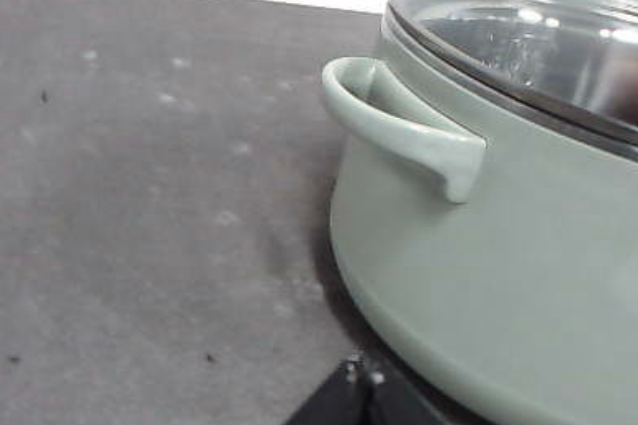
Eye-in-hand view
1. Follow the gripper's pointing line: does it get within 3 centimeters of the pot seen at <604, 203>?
No
